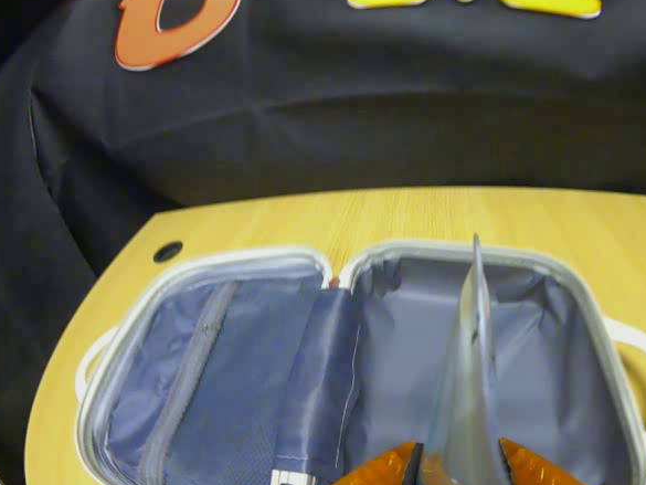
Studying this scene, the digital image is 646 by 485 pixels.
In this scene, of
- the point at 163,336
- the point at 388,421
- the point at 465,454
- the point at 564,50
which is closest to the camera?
the point at 465,454

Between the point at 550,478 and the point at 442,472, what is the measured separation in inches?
1.47

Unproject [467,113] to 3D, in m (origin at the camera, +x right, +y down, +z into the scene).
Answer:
(0.180, -0.212, 0.436)

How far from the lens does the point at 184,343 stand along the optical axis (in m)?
0.275

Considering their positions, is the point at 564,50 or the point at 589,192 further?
the point at 589,192

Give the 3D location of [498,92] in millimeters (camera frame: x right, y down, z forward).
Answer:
(211, -245, 404)

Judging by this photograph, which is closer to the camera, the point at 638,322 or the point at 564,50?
the point at 638,322

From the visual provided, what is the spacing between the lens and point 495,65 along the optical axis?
38.2 cm

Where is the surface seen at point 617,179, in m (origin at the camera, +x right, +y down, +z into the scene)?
(0.463, -0.146, 0.428)

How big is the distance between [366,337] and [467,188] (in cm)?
35.1

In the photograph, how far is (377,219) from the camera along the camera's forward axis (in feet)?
1.555

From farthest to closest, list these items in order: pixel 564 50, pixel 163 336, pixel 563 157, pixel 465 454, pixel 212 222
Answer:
pixel 212 222 > pixel 563 157 > pixel 564 50 > pixel 163 336 > pixel 465 454

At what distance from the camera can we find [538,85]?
38.0cm

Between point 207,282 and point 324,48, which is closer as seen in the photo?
point 207,282

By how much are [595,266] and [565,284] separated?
0.497ft

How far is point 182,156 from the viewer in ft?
1.836

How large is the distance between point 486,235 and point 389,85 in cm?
26.8

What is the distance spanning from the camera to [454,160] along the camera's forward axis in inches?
19.15

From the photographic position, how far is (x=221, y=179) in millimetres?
575

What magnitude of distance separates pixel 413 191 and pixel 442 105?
15.7 centimetres

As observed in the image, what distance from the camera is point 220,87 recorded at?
48.1 cm

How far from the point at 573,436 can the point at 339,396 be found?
0.167 metres

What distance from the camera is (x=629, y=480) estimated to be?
9.5 cm
